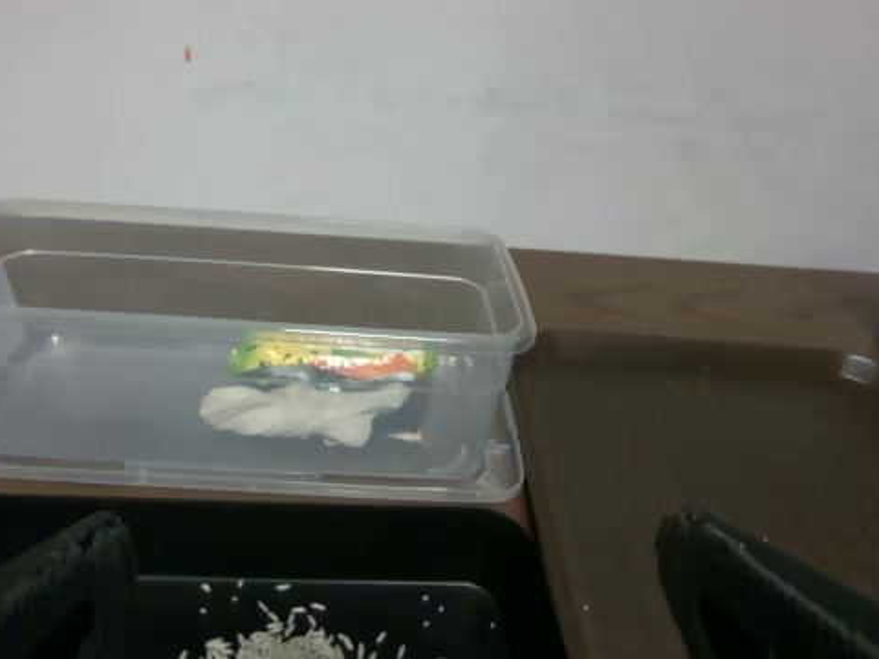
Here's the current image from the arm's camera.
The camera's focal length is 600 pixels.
* **hand lateral shift for the black tray at (401, 568):** right 0.2 in
* **gripper line to the black tray at (401, 568), vertical (wrist cam):** down 5.7 in
* **the brown serving tray at (788, 438) separation from fingertips:** 14.9 in
